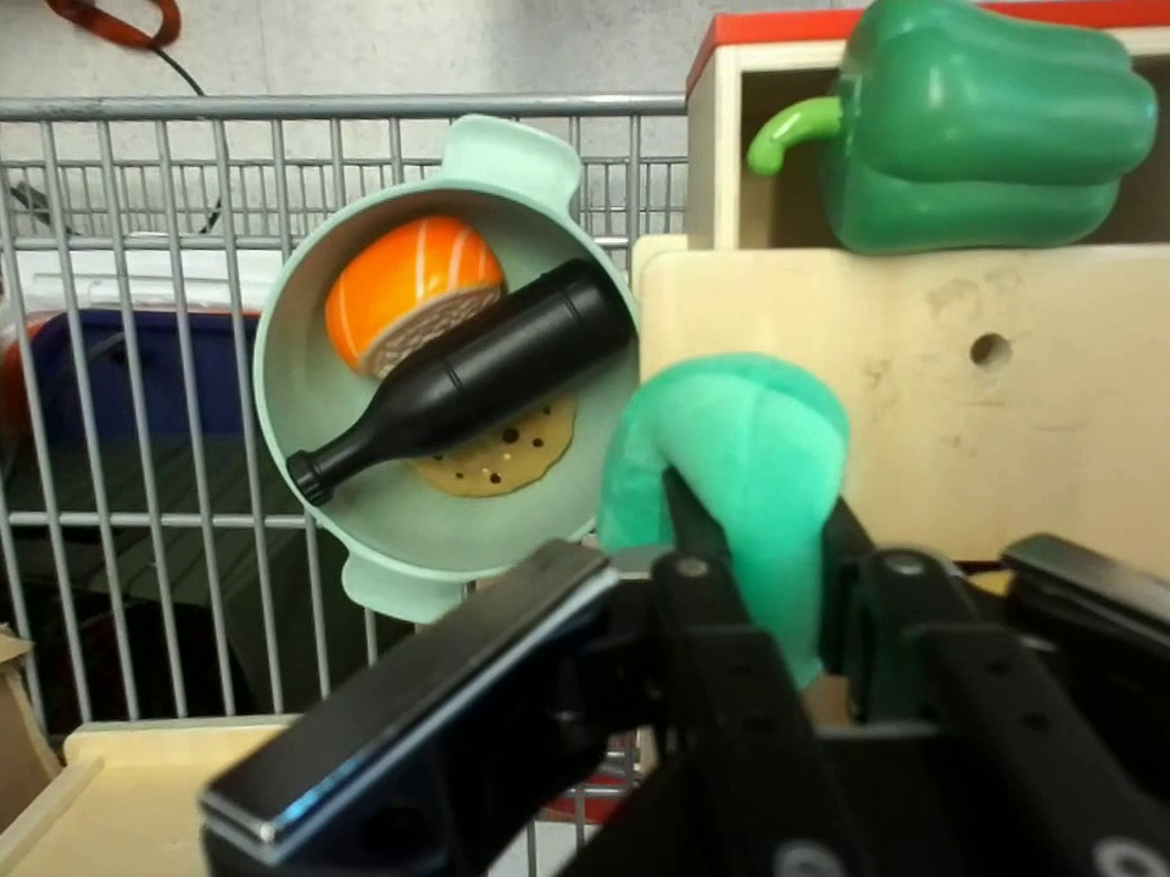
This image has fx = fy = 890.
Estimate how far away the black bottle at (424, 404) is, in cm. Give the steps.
Real size ~ 10.9 cm
Edge pixels: (292, 479), (622, 295)
Size in the image = sqrt((622 - 292)**2 + (479 - 295)**2) = 378 px
Distance from the camera = focal length * real size / size in the image = 890 * 10.9 / 378 = 25.7 cm
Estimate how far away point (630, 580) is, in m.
0.129
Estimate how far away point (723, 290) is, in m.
0.193
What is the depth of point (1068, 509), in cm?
20.1
